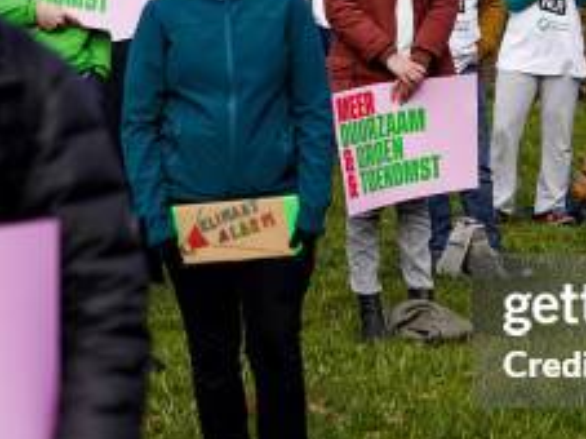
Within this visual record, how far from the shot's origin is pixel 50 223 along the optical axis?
343 cm

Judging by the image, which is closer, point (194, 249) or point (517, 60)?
point (194, 249)

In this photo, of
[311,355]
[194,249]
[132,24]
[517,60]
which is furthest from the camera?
[517,60]

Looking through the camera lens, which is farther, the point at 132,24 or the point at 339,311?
the point at 339,311

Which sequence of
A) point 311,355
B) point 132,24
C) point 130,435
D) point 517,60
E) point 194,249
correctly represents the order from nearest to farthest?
point 130,435, point 194,249, point 132,24, point 311,355, point 517,60

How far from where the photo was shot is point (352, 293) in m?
12.0

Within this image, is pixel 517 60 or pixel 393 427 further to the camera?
pixel 517 60

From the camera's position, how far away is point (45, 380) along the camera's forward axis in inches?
135

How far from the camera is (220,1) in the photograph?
7.27 metres

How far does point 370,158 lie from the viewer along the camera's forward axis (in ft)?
35.3

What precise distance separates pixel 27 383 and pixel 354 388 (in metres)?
6.23

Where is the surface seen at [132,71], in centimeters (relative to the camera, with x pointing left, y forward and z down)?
(51, 731, -47)

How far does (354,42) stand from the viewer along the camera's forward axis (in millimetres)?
10533

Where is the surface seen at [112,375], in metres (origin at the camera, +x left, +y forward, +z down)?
(0.27, 3.42, 0.23)

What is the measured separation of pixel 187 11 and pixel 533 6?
7.45m

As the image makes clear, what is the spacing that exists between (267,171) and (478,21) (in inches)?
246

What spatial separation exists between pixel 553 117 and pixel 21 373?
11.5m

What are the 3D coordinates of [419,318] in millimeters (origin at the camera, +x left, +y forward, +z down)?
(-589, 10775, 463)

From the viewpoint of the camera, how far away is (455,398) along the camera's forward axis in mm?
9327

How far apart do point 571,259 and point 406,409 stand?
4.44 m

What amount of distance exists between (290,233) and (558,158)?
7.90 m

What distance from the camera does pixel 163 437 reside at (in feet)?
28.5

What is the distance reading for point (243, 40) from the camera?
284 inches
